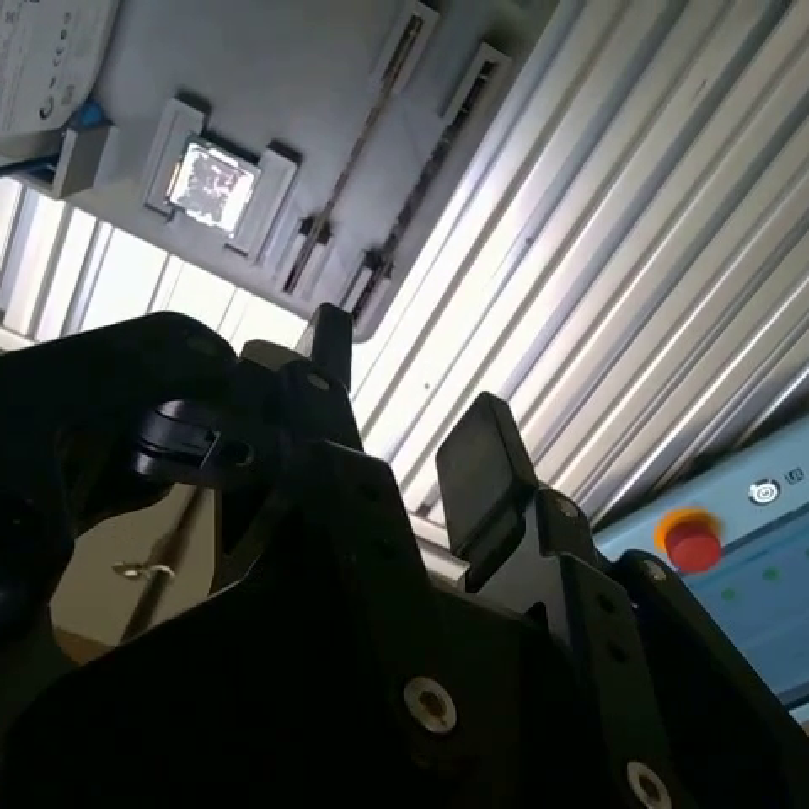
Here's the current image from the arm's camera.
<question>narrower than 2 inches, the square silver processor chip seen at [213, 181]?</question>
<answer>yep</answer>
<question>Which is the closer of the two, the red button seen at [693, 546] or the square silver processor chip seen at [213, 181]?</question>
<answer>the square silver processor chip</answer>
